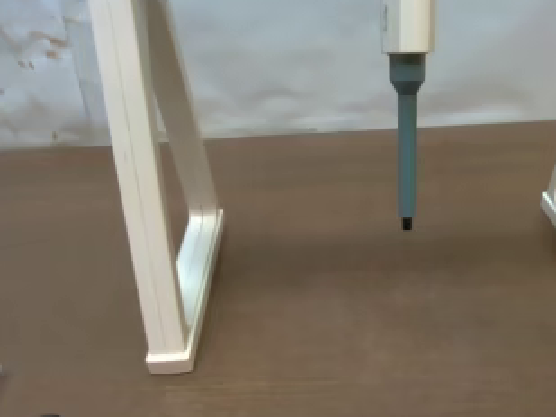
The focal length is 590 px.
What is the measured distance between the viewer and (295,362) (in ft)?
1.128

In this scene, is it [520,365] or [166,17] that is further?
[166,17]

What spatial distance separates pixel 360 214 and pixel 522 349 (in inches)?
7.20

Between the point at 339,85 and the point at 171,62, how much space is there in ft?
0.880

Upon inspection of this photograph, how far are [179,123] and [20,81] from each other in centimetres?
29.2

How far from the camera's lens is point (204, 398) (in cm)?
32.8

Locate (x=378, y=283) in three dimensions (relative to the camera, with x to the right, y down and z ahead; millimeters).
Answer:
(70, 52, 399)

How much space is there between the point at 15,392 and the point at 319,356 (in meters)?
0.176

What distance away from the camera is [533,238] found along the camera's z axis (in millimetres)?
427

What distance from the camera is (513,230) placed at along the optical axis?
17.17 inches

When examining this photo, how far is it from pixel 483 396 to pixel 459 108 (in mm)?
373

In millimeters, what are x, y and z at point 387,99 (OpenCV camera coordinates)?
(114, -112, 606)

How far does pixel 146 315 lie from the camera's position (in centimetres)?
33.7

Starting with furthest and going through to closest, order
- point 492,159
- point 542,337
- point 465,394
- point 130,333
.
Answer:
point 492,159 > point 130,333 > point 542,337 > point 465,394

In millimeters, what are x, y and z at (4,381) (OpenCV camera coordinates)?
(-159, 102, 356)

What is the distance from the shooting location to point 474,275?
0.396 meters

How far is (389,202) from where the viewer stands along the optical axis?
491 millimetres

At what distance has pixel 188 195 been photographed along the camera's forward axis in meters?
0.455

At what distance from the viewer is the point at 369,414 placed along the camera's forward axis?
0.305 meters

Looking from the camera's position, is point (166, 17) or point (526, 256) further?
point (526, 256)

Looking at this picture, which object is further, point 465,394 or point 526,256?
point 526,256

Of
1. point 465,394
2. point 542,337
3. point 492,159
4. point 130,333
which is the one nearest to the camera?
point 465,394

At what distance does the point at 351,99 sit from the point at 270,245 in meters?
0.225
